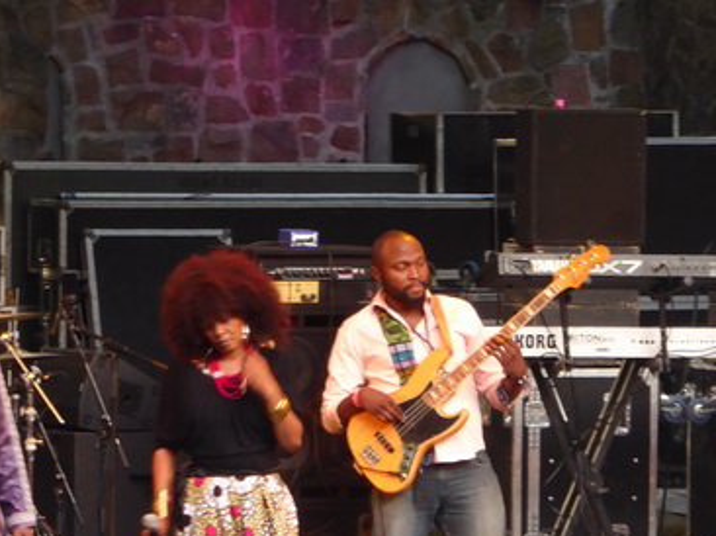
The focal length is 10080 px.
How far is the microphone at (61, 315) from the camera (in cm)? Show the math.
Edge pixels: (71, 294), (58, 340)
True span across the line of sight ≈ 17.4 cm
Span in pixels = sqrt((71 - 58)^2 + (340 - 294)^2) = 48 px
Depth = focal length * true span / span in pixels = 10080 * 17.4 / 48 = 3654.0 cm
